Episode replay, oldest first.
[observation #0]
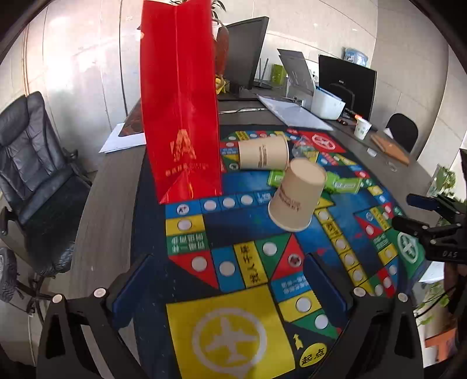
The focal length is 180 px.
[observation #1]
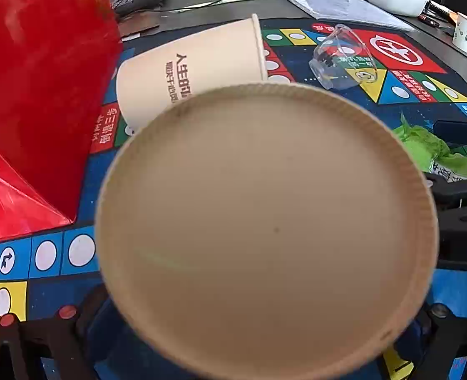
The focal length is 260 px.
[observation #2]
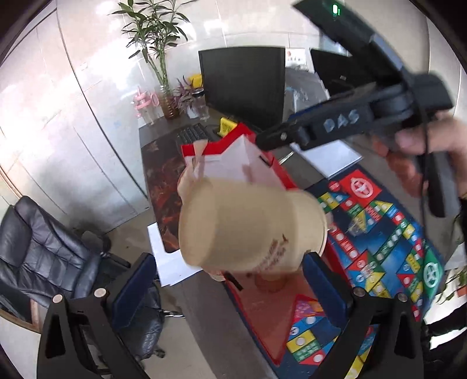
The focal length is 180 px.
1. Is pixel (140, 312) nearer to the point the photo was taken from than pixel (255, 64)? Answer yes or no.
No
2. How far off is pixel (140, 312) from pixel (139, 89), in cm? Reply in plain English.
Pixel (140, 312) lies at a distance from pixel (139, 89) of about 127.2 centimetres.
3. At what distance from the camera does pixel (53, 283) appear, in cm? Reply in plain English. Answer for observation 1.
The z-distance from the camera to pixel (53, 283) is 11.2 centimetres.
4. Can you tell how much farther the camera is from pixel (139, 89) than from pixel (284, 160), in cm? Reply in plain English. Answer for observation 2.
Pixel (139, 89) is farther from the camera than pixel (284, 160) by 29.0 centimetres.
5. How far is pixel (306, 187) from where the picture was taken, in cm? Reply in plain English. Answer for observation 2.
In camera coordinates, pixel (306, 187) has a depth of 50.6 centimetres.
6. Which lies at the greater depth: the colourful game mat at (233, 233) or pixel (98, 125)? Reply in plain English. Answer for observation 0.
Of the pair the colourful game mat at (233, 233) and pixel (98, 125), the one farther out is pixel (98, 125).
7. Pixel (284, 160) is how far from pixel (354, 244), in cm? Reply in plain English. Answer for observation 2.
A straight line from pixel (354, 244) to pixel (284, 160) would be 35.7 centimetres long.
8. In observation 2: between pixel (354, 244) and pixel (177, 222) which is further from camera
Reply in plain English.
Comparing how far pixel (354, 244) and pixel (177, 222) are from the camera, the farther is pixel (177, 222).
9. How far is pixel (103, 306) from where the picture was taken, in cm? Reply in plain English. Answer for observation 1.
The distance between the lens and pixel (103, 306) is 7.4 centimetres.
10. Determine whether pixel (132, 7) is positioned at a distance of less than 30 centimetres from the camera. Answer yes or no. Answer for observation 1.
No
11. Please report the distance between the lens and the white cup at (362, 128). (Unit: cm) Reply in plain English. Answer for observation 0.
The distance between the camera and the white cup at (362, 128) comes out to 56.4 centimetres.
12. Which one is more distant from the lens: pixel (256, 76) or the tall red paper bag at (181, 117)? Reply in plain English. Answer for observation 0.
Between pixel (256, 76) and the tall red paper bag at (181, 117), the one lying at greater depth is pixel (256, 76).
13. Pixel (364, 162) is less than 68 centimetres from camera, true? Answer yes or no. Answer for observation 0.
Yes
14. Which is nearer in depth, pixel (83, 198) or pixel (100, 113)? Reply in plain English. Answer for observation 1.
Out of pixel (83, 198) and pixel (100, 113), closest to the camera is pixel (83, 198).
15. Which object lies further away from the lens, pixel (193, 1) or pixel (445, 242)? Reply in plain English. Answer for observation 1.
From the camera's viewpoint, the farther of pixel (193, 1) and pixel (445, 242) is pixel (193, 1).
